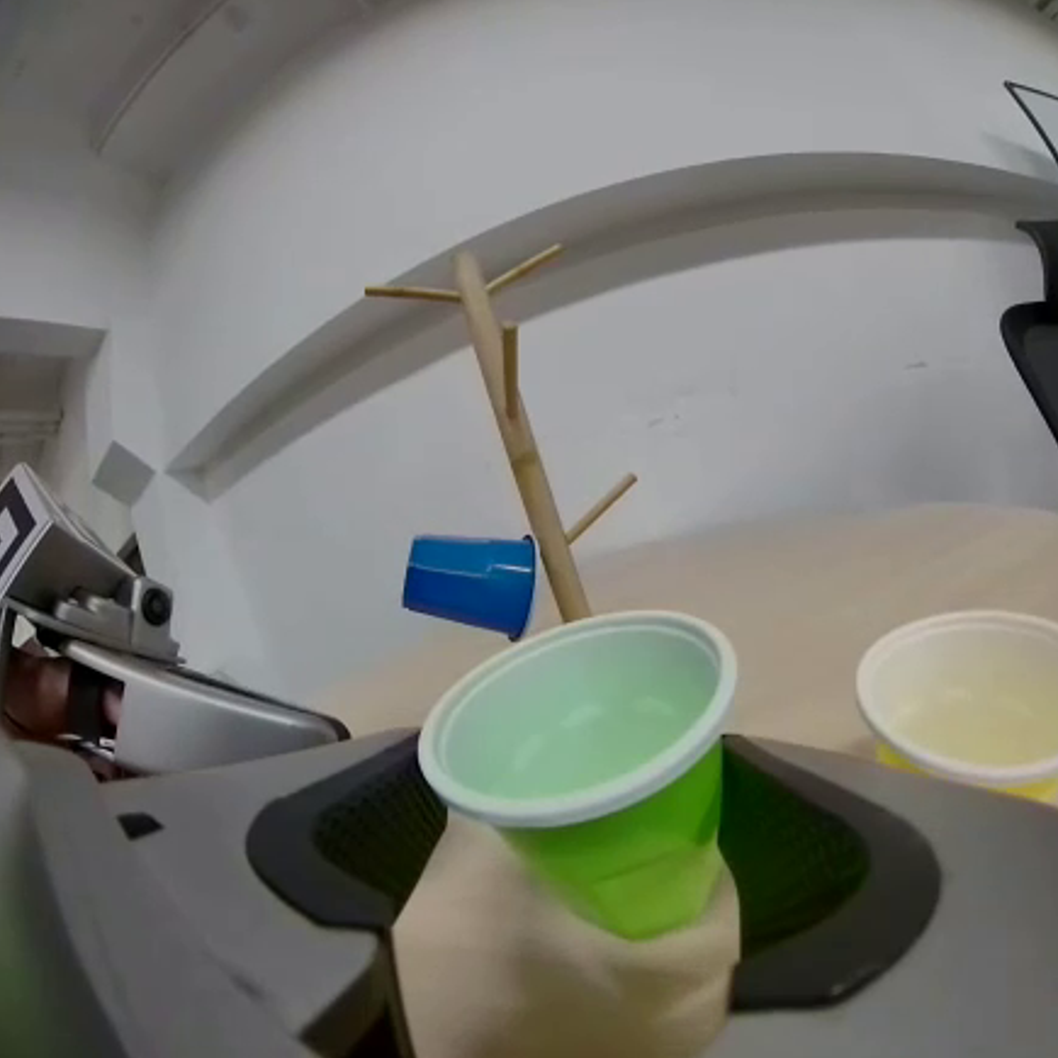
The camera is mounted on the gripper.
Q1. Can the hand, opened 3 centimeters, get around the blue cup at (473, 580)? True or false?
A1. false

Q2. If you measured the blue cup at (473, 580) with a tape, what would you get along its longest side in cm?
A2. around 7.6 centimeters

